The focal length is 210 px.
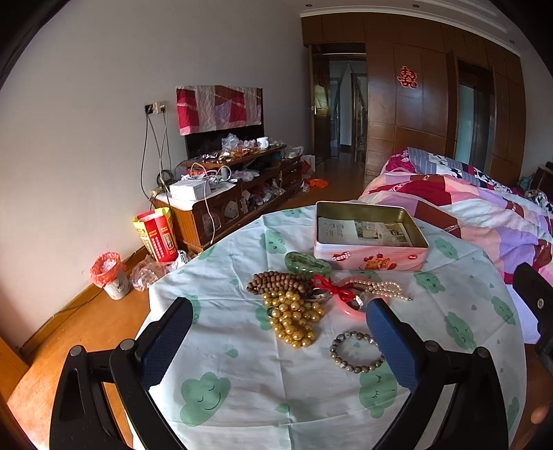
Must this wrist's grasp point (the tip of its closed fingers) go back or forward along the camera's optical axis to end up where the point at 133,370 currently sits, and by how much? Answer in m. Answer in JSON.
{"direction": "back", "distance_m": 0.082}

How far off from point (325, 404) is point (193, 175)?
150.4 centimetres

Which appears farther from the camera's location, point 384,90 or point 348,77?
point 348,77

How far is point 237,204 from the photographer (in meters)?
1.464

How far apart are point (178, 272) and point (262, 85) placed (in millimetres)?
2280

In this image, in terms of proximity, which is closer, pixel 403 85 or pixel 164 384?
pixel 164 384

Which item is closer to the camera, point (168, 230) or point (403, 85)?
point (168, 230)

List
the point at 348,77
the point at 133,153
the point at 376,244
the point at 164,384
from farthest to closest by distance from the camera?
1. the point at 348,77
2. the point at 133,153
3. the point at 376,244
4. the point at 164,384

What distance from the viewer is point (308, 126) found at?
2.884m

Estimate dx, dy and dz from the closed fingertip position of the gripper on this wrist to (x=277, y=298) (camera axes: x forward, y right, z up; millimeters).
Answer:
(136, -2, -43)

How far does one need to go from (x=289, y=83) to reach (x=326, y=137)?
1.401 metres

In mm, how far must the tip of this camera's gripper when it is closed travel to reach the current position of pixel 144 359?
89

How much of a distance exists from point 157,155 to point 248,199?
773 mm

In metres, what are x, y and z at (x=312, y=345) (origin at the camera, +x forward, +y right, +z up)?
(0.214, 0.038, -0.119)

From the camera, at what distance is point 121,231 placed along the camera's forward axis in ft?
3.718

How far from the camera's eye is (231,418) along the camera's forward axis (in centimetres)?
13.8

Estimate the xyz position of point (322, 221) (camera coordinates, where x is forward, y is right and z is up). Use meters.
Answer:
(0.433, 0.090, 0.036)

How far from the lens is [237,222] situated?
1487 millimetres

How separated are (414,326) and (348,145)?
4552mm

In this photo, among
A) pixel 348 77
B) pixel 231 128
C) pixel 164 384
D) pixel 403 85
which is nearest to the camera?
pixel 164 384

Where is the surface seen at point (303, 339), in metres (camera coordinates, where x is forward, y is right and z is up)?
(0.216, 0.027, -0.112)

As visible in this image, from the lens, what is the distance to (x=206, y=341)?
0.700ft

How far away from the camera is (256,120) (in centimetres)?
173.5

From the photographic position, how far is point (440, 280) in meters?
0.273

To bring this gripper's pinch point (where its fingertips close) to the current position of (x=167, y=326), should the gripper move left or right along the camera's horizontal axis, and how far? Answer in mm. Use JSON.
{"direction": "left", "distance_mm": 48}

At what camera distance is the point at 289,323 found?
0.752 ft

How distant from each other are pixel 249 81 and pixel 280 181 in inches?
43.33
